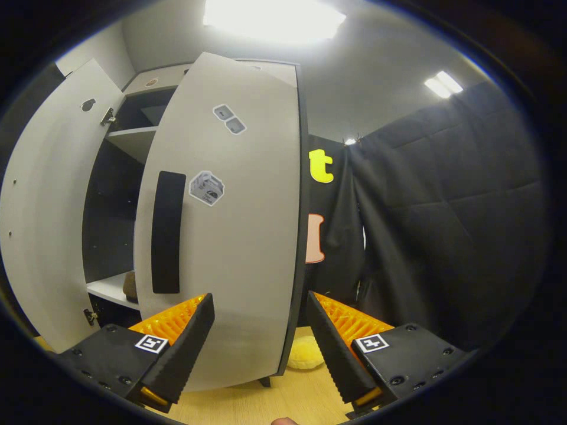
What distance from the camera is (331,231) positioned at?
3.502 ft

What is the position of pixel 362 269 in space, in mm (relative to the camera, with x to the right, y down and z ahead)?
(475, 371, 997)

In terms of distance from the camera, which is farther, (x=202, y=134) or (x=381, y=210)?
(x=381, y=210)

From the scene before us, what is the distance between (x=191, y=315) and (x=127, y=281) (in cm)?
31.7

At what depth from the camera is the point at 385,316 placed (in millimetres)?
735

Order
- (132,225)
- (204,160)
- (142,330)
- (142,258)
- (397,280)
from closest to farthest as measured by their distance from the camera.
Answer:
(142,330) < (142,258) < (204,160) < (132,225) < (397,280)

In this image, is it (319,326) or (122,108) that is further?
(122,108)

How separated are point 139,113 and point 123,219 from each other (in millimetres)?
394

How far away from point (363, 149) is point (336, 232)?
61.3 centimetres

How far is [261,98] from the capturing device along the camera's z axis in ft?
1.138

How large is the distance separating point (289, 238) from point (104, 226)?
0.490m

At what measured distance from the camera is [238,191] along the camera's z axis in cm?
30.4

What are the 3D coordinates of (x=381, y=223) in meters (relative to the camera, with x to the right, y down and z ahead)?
(0.524, 0.062, 0.911)

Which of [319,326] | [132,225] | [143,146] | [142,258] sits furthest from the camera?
[132,225]

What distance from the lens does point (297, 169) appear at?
0.342 meters

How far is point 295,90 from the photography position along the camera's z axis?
37.8cm

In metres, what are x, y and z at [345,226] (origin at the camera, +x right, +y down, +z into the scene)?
(0.365, 0.090, 1.068)

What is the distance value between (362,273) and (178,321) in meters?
1.100

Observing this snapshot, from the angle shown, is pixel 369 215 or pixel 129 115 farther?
pixel 369 215

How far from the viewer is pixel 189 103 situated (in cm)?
29.1

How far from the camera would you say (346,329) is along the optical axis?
8.6cm

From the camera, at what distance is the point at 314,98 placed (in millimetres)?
1078

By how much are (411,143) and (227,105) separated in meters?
0.874
